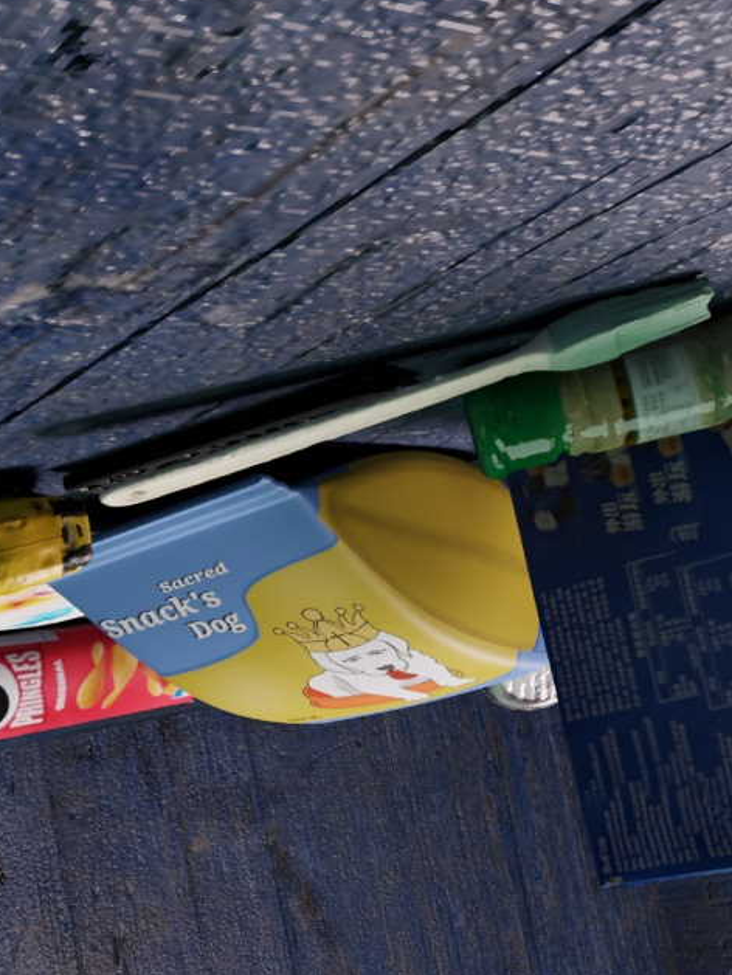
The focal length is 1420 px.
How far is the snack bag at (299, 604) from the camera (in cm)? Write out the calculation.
Edge pixels: (58, 592), (512, 500)
Real span ≈ 21.4 cm
Span in the image = √((512 - 58)² + (592 - 500)²) = 463 px
Distance from the camera = focal length · real span / span in the image = 1420 · 21.4 / 463 = 65.6 cm
